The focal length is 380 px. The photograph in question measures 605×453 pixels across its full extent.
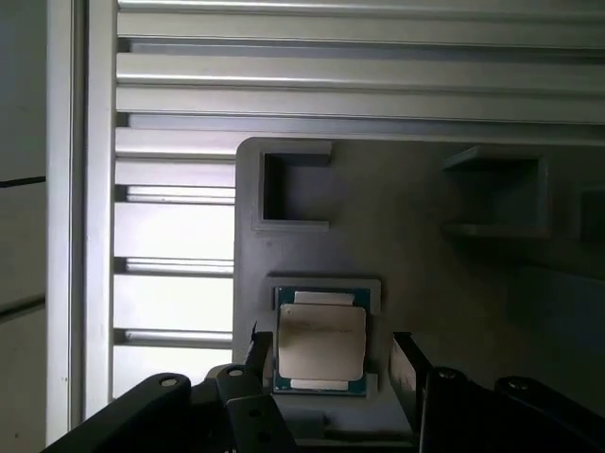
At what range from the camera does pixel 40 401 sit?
104.6 centimetres

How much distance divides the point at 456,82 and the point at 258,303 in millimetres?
157

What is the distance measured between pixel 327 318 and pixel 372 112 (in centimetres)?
11.0

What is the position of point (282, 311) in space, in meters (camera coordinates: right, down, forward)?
(-0.010, 0.040, 0.183)

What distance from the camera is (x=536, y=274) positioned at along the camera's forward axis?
17.0cm

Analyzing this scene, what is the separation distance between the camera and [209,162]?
20.1 centimetres

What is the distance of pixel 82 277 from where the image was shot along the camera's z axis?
0.676ft

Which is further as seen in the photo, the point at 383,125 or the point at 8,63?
the point at 8,63

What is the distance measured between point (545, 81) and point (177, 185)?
206mm

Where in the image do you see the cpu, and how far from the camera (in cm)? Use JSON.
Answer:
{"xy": [319, 339], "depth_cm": 18.2}

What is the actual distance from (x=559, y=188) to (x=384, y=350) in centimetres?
12.5

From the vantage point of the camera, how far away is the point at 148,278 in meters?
0.203

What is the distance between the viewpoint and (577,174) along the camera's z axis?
19.3 cm

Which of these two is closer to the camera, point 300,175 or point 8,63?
point 300,175

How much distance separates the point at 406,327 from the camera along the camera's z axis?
0.196 m

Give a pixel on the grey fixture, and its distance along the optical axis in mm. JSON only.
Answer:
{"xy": [407, 236], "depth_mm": 194}

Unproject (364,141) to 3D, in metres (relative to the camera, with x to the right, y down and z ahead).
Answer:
(0.032, -0.047, 0.193)

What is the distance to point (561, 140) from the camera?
7.83 inches
